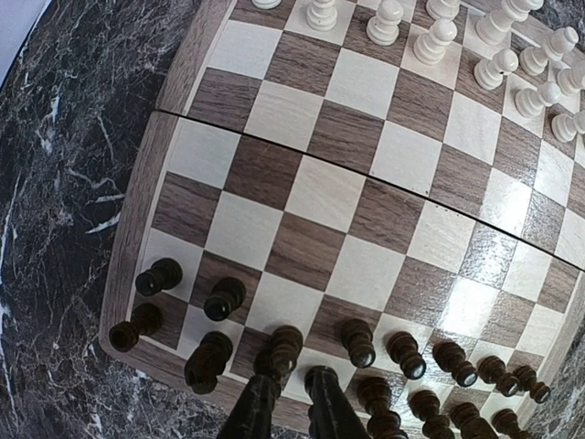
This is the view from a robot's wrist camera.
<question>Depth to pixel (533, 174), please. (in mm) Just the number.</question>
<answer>133</answer>
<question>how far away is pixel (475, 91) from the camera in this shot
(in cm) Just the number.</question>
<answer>13.3</answer>
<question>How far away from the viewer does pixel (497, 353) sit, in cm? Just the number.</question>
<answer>14.0</answer>
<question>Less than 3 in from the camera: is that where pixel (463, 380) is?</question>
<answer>Nope</answer>
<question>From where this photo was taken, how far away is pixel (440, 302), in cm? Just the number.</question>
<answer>14.1</answer>
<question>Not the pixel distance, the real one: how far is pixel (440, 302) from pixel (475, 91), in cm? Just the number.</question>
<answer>11.0</answer>
